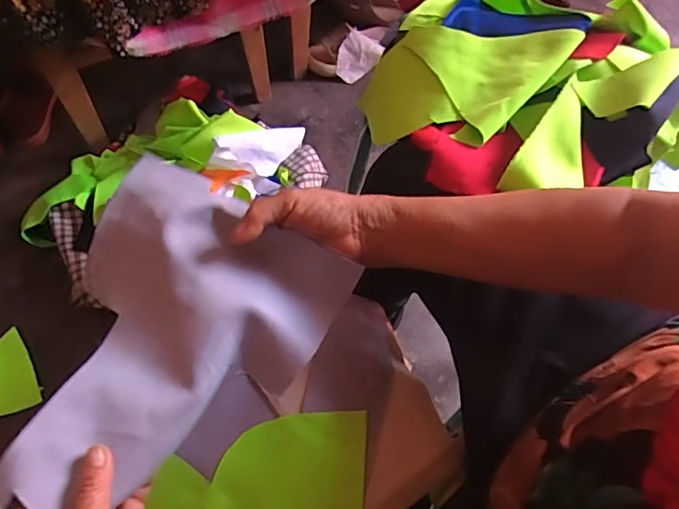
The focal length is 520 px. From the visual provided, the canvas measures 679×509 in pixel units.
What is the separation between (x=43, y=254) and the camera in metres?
0.955

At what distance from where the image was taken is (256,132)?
99.4 cm

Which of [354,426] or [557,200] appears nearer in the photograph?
[557,200]

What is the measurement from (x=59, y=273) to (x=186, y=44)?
46.7 centimetres

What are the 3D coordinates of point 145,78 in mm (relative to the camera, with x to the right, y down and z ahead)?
(-435, -394, 1170)

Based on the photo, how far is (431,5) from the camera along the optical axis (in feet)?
1.991

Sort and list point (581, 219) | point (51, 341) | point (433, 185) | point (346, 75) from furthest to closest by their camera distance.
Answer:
1. point (346, 75)
2. point (51, 341)
3. point (433, 185)
4. point (581, 219)

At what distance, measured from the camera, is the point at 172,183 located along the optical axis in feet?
1.401

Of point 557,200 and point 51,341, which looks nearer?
point 557,200

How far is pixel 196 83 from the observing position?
1.012 meters

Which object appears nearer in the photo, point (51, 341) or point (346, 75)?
point (51, 341)

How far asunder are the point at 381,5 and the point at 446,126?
1.065 m

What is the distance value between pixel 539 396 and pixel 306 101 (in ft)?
3.128

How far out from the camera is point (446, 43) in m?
0.561

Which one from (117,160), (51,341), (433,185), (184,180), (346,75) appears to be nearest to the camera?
(184,180)

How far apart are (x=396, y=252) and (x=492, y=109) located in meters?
0.201

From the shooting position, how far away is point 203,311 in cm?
39.0

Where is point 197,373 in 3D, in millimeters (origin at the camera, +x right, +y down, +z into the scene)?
(-104, 87, 382)

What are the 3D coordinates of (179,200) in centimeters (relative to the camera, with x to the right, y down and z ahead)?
(-12.8, -4.4, 41.9)

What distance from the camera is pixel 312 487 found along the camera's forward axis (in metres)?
0.486

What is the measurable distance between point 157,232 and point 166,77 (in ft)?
2.962

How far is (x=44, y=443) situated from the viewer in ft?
1.150

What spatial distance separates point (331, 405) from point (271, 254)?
182 millimetres
